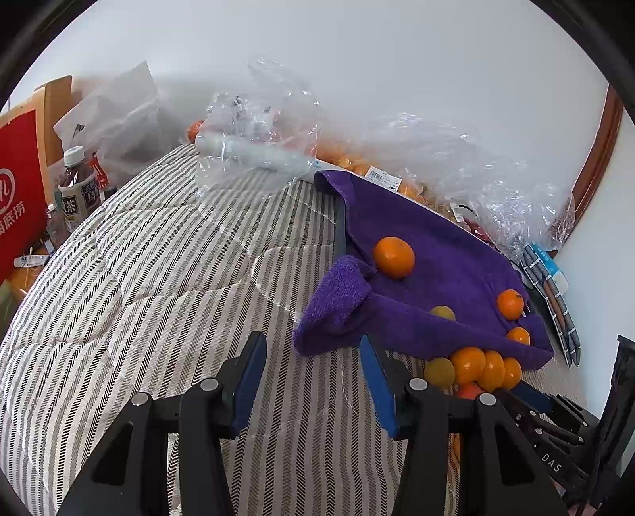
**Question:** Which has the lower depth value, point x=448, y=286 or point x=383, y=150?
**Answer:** point x=448, y=286

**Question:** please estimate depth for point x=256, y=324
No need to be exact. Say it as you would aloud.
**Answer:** one hundred fifty-one millimetres

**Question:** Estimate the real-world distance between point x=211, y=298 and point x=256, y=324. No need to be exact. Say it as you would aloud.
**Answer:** thirty-five millimetres

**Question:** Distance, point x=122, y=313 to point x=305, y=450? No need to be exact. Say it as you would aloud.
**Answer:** one hundred thirty-six millimetres

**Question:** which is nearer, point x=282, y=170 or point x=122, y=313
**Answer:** point x=122, y=313

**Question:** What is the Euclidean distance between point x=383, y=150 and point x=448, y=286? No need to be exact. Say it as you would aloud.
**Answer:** two hundred sixty-nine millimetres

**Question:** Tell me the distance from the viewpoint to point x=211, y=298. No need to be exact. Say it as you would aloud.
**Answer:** one hundred fifty-two millimetres

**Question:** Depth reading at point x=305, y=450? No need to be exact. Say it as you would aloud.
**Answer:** one hundred six millimetres

